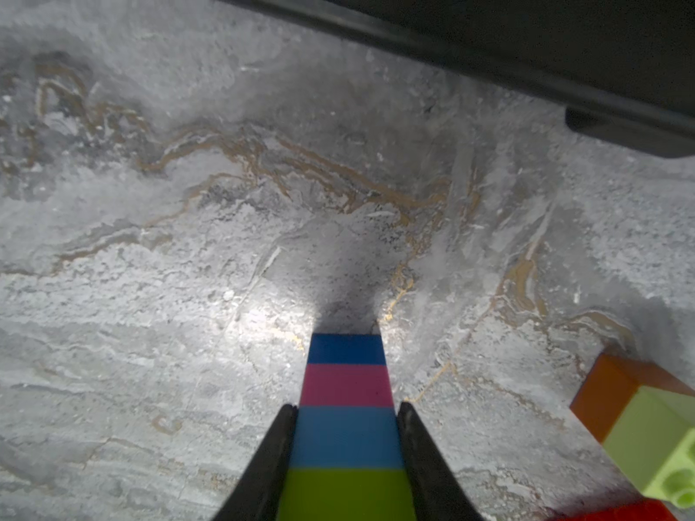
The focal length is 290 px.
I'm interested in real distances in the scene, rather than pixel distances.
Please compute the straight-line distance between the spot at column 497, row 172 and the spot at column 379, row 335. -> Roughly 7.1 cm
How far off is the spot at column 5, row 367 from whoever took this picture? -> Roughly 12.1 cm
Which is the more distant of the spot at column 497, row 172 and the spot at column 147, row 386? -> The spot at column 147, row 386
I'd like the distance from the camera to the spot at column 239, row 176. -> Roughly 9.8 cm
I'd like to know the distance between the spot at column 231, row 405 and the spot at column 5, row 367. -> Roughly 9.1 cm
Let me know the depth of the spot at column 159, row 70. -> Roughly 8.7 cm
